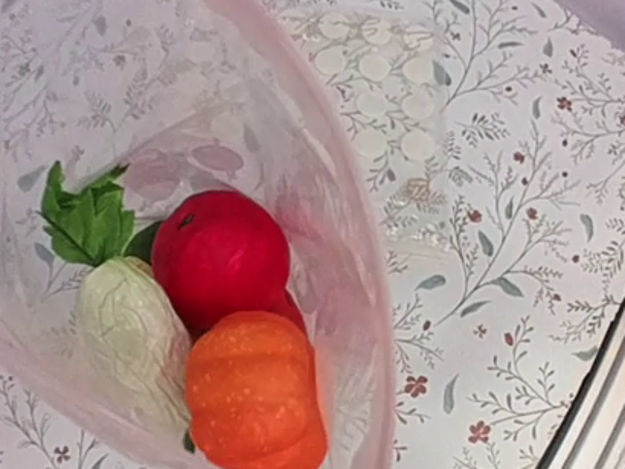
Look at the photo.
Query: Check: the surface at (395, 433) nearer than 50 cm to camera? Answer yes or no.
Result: Yes.
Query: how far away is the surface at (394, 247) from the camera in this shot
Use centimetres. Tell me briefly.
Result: 41.3 cm.
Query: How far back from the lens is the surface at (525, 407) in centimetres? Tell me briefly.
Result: 37.2 cm.
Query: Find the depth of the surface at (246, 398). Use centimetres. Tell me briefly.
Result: About 20.0 cm from the camera.
